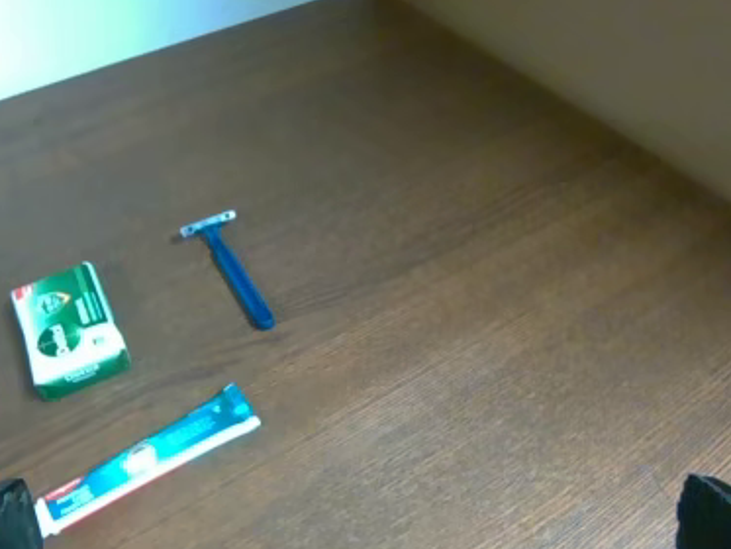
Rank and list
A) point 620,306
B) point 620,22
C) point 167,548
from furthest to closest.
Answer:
point 620,22
point 620,306
point 167,548

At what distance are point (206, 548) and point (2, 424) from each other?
0.519ft

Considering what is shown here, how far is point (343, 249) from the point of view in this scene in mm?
492

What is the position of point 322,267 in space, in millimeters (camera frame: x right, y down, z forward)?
(-33, -5, 479)

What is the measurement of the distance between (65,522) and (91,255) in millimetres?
219

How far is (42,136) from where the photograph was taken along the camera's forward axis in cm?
58.9

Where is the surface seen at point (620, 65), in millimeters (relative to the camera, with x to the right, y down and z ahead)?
(227, -187, 578)

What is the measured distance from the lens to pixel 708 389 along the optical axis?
0.411 m

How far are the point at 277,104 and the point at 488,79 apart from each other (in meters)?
0.219

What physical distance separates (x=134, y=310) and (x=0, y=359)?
9.2 cm

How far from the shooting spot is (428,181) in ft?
1.798

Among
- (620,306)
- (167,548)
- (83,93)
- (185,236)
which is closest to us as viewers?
(167,548)

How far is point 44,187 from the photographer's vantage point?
21.27 inches

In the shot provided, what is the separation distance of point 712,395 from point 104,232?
17.83 inches

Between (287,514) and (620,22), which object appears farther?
(620,22)

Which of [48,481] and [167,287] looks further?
[167,287]

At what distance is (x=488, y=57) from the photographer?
68.7cm

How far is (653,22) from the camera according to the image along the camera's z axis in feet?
1.767

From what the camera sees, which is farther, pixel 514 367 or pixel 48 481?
pixel 514 367

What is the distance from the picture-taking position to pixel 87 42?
2.126 feet

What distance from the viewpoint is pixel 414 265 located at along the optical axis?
18.94 inches

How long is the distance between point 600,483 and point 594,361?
86 millimetres

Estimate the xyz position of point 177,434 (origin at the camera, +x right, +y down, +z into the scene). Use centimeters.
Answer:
(-11.1, 9.4, 36.8)
